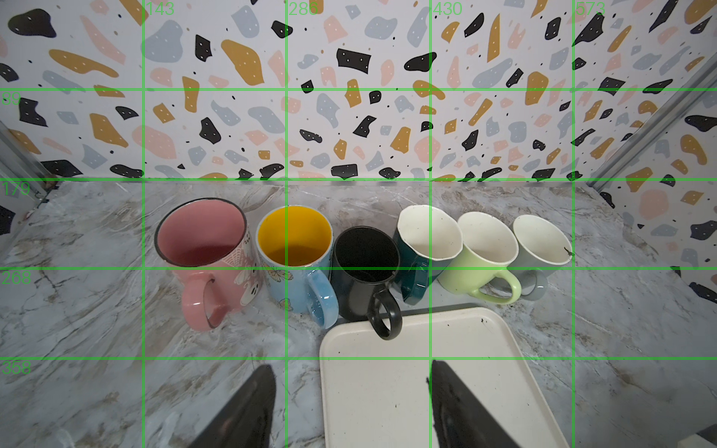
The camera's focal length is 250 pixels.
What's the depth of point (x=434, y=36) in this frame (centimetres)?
In camera coordinates, point (x=434, y=36) has a depth of 37.8 centimetres.
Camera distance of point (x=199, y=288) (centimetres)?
Point (x=199, y=288) sits 23.3 centimetres from the camera.
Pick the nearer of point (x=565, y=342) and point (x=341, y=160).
Between point (x=341, y=160) and point (x=565, y=342), the nearer to the camera turns out to be point (x=565, y=342).
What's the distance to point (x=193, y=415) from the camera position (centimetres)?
In this image, the depth of point (x=193, y=415) is roughly 26.7 centimetres.
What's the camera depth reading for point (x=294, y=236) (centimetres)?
Relative to the camera, point (x=294, y=236) sits at a depth of 32.3 centimetres.
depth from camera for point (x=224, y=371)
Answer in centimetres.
Point (x=224, y=371) sits 29.4 centimetres from the camera.
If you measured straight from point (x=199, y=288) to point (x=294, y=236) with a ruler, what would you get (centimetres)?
The vector from point (x=199, y=288) to point (x=294, y=236) has a length of 12.1 centimetres.
